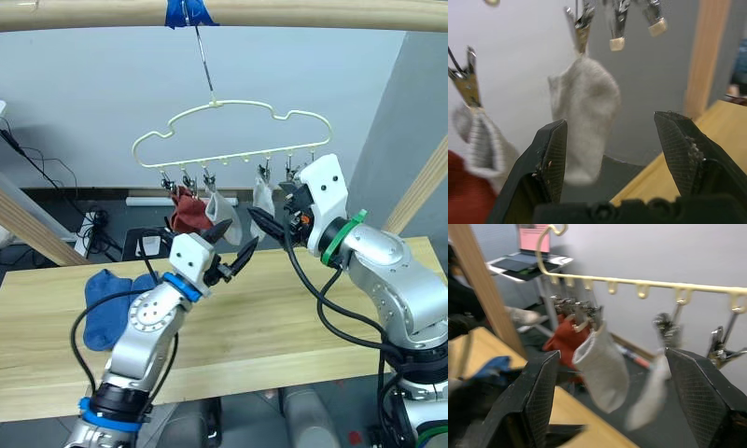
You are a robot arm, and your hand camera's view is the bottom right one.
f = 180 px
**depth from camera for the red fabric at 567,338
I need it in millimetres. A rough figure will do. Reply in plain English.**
278 mm from the camera.

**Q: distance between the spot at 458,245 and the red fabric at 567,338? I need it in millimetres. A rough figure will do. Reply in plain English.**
330 mm or so.

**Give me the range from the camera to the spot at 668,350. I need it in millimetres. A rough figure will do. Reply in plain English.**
I'd estimate 105 mm.

